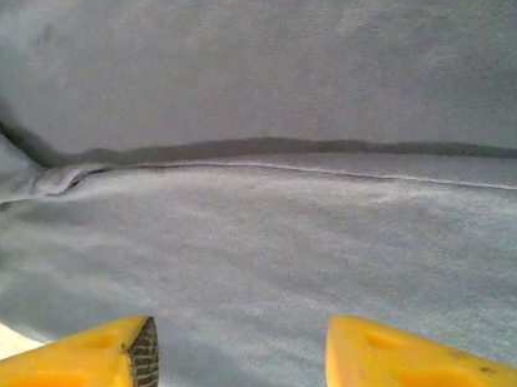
(1) How far does the hand need to go straight ahead to be even with the fabric at pixel x=172, y=58? A rough figure will do.
Solution: Estimated 141 millimetres.
(2) Tell me the sideways distance I'd have to cover to line up with the fabric at pixel x=172, y=58. A rough figure will do.
Solution: Just about 28 millimetres to the left.
(3) quick one: wrist camera frame, up or down for the fingers to point at the fabric at pixel x=172, y=58
Solution: Shift up, then it points at the fabric at pixel x=172, y=58.
